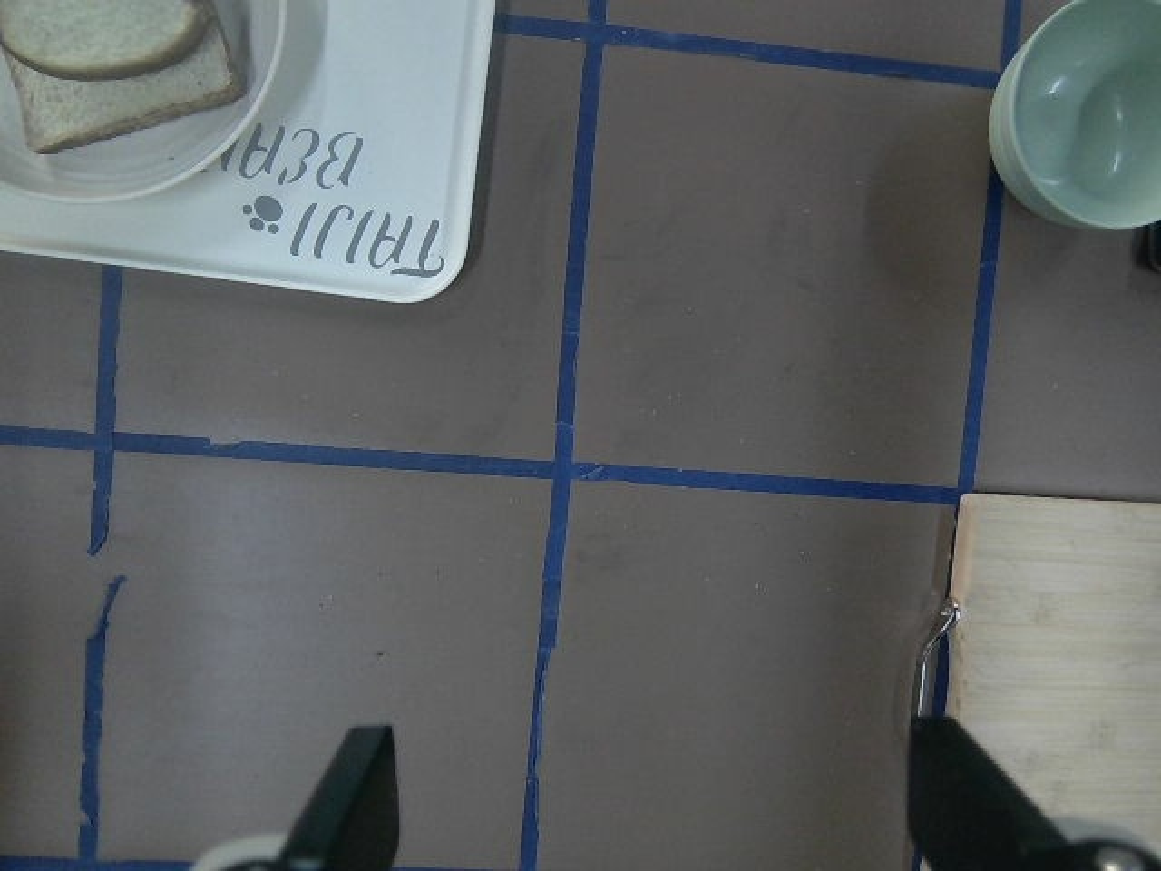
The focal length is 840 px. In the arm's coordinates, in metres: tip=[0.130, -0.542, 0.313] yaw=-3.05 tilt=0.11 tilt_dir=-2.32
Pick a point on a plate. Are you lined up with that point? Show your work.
Plate: at (147, 162)
Going straight down, the gripper lands at: (561, 529)
Gap right in the image ≈ -0.215 m
Gap up in the image ≈ 0.199 m
Image right, in the arm's axes = (cos(yaw), sin(yaw)) = (cos(-3.05), sin(-3.05)) = (-0.996, -0.091)
Image up, in the arm's axes = (-sin(yaw), cos(yaw)) = (0.091, -0.996)
Move = gap right × image right + gap up × image up = -0.215 × (-0.996, -0.091) + 0.199 × (0.091, -0.996) = (0.232, -0.179) m
Target = tip + move = (0.130, -0.542) + (0.232, -0.179) = (0.362, -0.721) m
Length of the move = √(0.232² + (-0.179)²) = 0.293 m
Lined up (within 0.02 m)? 0.293 ≥ 0.02, so no
